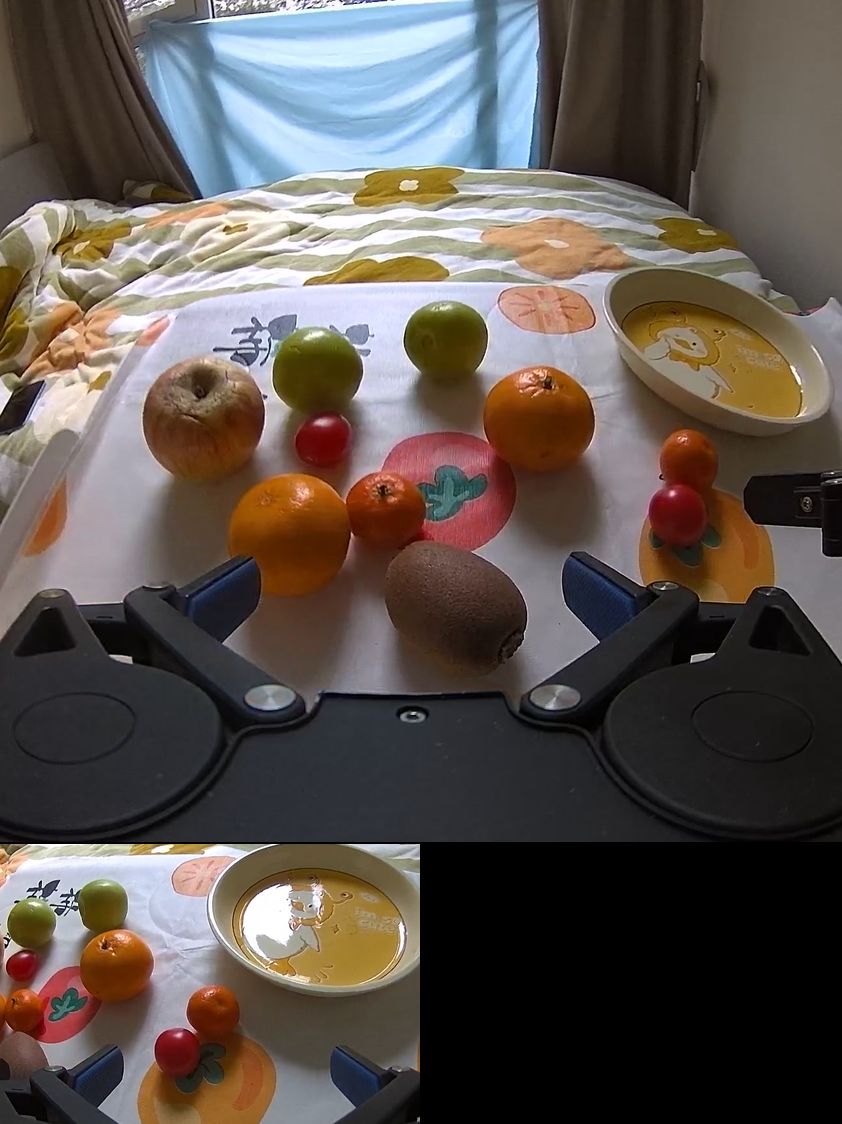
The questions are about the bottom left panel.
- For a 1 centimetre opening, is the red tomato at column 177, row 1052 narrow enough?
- no
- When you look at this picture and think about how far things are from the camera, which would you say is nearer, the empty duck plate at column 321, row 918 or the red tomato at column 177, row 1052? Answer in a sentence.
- It looks like the red tomato is nearer.
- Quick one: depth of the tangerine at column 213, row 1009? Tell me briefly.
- 22.5 centimetres.
